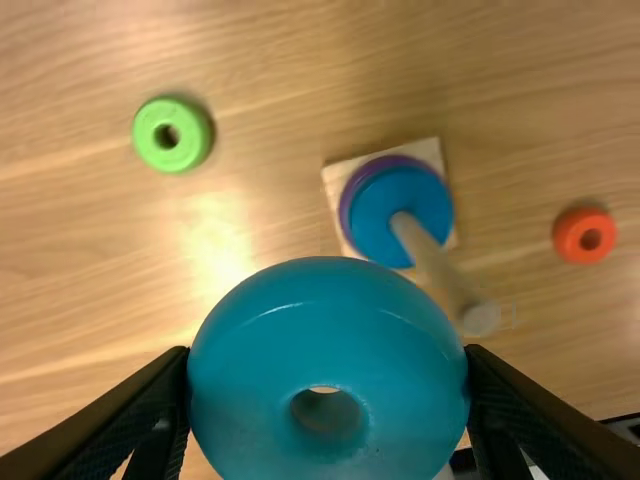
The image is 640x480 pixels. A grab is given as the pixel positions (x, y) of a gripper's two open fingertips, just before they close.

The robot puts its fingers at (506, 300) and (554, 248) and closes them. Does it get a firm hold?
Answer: No

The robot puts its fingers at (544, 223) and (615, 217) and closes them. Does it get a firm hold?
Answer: Yes

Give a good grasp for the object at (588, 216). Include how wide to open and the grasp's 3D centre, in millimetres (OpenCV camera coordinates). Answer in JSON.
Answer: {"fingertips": [[556, 268], [600, 195]], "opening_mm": 64, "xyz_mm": [200, -4, 305]}

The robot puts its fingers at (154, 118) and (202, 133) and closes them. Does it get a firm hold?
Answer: No

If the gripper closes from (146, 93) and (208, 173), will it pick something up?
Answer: Yes

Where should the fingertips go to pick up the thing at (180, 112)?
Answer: [[167, 83], [185, 184]]

